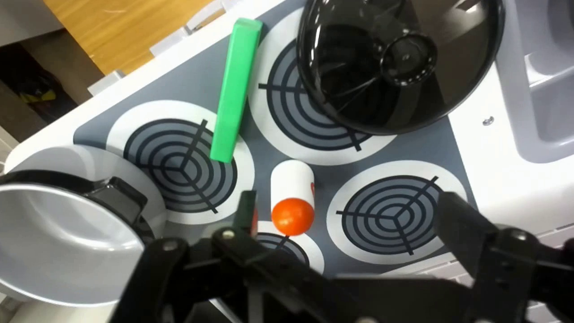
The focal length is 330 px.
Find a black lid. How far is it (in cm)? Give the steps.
Location: (354, 76)
Edges: (297, 67), (489, 67)
Span in pixels = 489 - 297 = 192 px
True span: about 12.3 cm
Depth = focal length * true span / span in pixels = 330 * 12.3 / 192 = 21.1 cm
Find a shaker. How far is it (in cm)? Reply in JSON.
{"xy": [291, 181], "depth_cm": 23.3}
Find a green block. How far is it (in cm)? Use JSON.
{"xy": [236, 90], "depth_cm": 19.7}
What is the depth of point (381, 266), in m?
0.316
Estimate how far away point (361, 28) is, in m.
0.194
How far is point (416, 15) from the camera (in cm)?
19.3
